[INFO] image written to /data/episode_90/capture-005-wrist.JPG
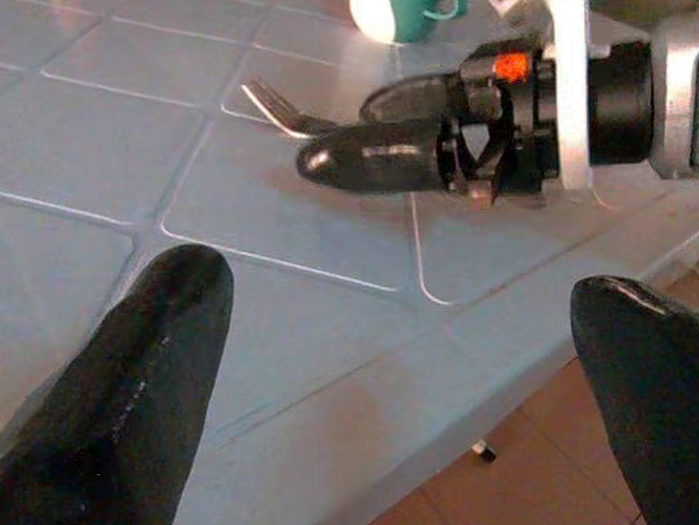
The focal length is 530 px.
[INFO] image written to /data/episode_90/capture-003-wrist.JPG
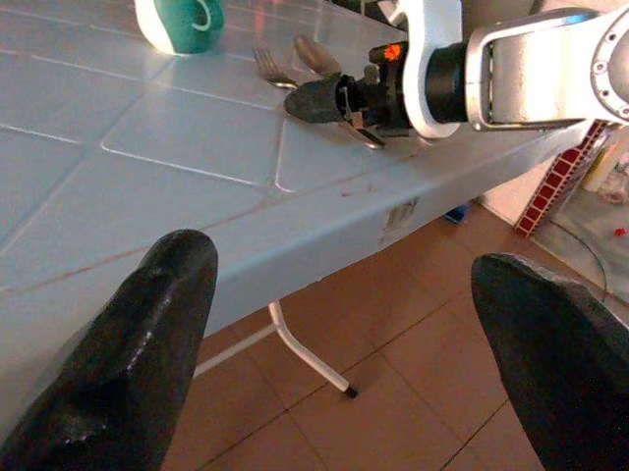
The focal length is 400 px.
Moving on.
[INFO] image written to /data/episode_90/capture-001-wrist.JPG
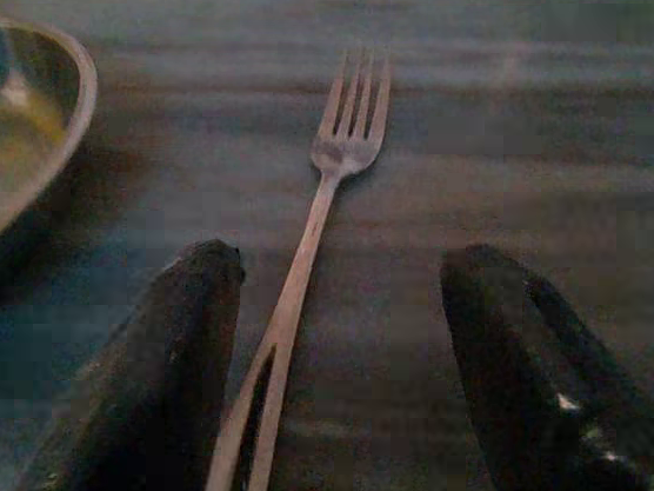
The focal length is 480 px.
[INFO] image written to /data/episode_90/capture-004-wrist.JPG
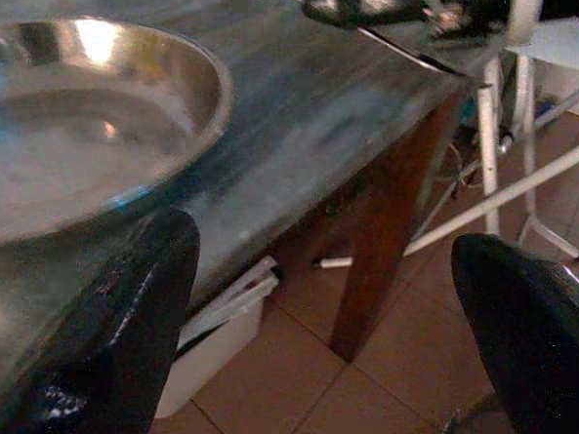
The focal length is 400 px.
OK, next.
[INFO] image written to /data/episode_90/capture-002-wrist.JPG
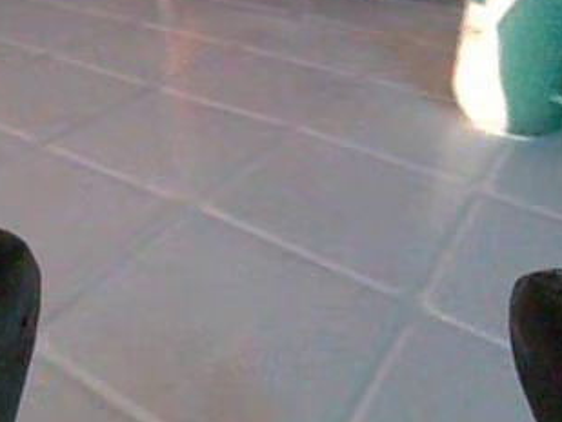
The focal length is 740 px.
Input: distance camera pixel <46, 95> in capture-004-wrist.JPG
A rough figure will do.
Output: 19 cm.
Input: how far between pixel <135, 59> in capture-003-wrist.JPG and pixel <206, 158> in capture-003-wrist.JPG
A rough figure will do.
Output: 18 cm.
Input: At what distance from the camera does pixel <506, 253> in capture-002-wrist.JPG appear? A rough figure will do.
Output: 31 cm.
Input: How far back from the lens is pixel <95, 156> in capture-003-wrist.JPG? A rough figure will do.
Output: 22 cm.
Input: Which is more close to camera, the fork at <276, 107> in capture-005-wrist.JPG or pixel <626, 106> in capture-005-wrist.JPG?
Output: Pixel <626, 106> in capture-005-wrist.JPG.
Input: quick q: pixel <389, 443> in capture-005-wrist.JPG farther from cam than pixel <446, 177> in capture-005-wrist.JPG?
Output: No.
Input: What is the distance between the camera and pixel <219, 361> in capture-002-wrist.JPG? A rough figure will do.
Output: 23 cm.
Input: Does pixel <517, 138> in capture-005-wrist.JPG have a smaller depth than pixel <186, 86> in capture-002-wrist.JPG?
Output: Yes.
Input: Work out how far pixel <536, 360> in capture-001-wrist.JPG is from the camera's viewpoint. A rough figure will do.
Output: 6 cm.
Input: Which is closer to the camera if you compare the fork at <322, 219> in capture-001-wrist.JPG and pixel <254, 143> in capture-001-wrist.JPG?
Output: The fork at <322, 219> in capture-001-wrist.JPG.
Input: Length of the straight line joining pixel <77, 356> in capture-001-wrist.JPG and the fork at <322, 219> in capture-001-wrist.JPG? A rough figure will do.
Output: 7 cm.
